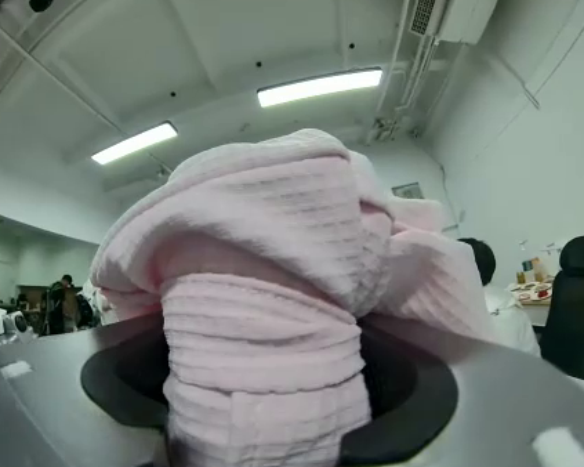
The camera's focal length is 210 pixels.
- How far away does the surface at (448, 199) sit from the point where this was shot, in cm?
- about 274.9 cm
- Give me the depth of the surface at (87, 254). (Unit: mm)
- about 2984 mm
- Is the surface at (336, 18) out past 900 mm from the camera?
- yep
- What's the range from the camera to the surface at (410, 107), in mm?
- about 2426 mm
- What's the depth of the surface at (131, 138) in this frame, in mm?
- about 1662 mm
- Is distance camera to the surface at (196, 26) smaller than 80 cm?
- nope
